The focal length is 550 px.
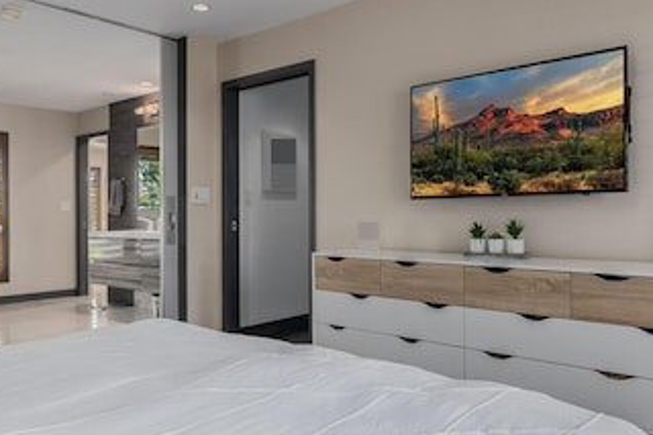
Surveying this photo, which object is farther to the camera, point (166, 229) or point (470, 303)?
point (166, 229)

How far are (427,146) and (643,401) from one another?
5.94ft

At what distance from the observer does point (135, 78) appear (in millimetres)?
6180

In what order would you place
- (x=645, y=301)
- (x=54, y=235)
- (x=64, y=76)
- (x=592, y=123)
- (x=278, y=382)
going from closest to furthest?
(x=278, y=382), (x=645, y=301), (x=592, y=123), (x=64, y=76), (x=54, y=235)

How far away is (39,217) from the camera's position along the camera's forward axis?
7.72m

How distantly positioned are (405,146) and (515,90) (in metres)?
0.83

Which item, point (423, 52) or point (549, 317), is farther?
point (423, 52)

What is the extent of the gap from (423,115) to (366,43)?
0.76 meters

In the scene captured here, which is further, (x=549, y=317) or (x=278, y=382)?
(x=549, y=317)

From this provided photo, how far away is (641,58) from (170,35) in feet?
11.5

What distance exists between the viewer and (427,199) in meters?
3.48

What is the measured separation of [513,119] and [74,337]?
2.41m

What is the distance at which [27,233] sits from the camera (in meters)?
7.60

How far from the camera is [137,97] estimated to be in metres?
7.08

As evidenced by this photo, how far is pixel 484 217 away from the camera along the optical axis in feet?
10.7

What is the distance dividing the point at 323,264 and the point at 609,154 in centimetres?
173

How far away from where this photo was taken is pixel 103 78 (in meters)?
6.17

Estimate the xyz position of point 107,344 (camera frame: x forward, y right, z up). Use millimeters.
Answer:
(2092, -813, -472)

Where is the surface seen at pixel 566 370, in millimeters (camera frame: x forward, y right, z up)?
(2450, 1087, -689)

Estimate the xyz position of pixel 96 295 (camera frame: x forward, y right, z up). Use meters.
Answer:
(7.98, -3.24, -1.10)

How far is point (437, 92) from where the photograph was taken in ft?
11.0

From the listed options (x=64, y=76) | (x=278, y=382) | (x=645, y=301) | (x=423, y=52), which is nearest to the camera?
(x=278, y=382)

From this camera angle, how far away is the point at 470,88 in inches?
126
